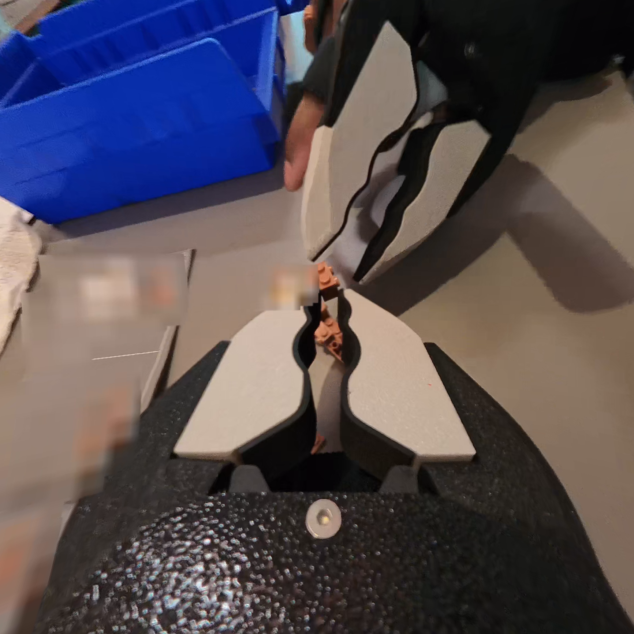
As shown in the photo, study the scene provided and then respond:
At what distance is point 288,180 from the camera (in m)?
0.156

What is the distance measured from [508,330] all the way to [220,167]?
269 millimetres

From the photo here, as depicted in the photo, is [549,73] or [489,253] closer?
[489,253]

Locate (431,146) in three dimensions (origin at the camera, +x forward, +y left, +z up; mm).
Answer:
(132, -52, 77)

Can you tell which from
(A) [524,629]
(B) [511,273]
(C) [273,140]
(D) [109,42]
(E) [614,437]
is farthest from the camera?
(D) [109,42]

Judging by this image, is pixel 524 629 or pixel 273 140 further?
pixel 273 140

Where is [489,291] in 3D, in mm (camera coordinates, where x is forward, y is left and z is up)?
(173, -104, 16)

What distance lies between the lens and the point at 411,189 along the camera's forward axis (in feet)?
0.476

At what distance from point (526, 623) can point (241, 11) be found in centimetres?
48.1

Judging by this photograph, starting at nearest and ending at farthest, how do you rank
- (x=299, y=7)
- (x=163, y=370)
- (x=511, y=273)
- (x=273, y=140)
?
1. (x=511, y=273)
2. (x=163, y=370)
3. (x=273, y=140)
4. (x=299, y=7)

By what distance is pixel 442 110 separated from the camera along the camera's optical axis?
0.469 ft

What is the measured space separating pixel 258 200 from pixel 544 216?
0.720 feet

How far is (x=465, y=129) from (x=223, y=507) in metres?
0.166

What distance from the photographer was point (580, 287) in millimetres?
160

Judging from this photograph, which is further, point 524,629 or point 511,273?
point 511,273

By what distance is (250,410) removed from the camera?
0.072 meters

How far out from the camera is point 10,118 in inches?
8.93

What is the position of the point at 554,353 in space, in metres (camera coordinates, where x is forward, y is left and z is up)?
(0.149, -0.124, -0.019)

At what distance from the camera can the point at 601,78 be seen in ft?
0.735

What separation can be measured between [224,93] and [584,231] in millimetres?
257

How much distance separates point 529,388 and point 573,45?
0.259m

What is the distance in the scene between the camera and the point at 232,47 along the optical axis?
34.5cm

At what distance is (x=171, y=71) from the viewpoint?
201 millimetres
